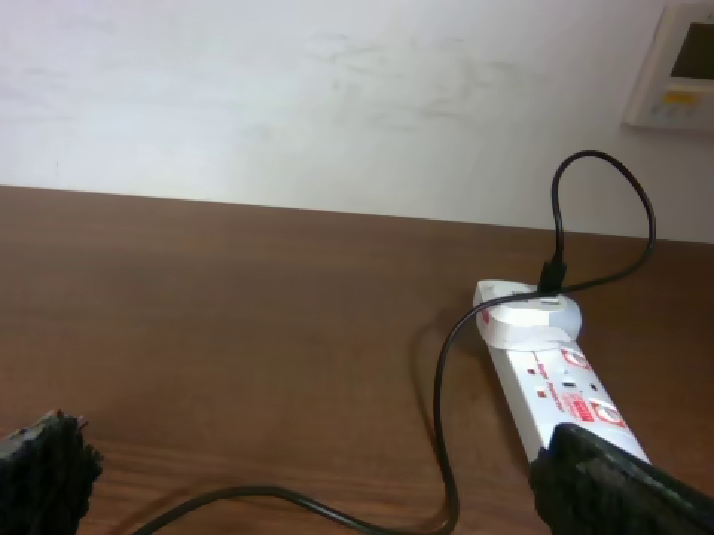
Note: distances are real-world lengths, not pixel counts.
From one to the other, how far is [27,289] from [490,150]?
0.517 metres

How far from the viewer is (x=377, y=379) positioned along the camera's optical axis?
36.1cm

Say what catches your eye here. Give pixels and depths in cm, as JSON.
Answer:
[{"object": "white adapter", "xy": [537, 311], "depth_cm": 37.1}]

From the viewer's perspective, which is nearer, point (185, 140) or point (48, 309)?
point (48, 309)

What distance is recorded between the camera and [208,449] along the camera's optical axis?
28.8 cm

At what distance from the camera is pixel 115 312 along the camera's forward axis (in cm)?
39.4

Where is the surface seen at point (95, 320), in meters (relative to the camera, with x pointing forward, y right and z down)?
(0.382, -0.216, 0.044)

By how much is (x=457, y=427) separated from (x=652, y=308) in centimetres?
28.8

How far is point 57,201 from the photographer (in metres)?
0.576

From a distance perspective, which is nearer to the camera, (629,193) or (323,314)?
(323,314)

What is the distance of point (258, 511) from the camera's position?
258 millimetres

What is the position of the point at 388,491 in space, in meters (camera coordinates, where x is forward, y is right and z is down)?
(0.280, 0.018, 0.129)

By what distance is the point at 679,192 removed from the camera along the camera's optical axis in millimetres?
625

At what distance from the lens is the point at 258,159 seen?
59.4 cm

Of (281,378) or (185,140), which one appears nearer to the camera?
(281,378)

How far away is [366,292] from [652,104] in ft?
1.281

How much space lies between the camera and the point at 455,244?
22.93 inches

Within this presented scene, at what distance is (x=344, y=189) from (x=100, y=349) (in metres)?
0.357
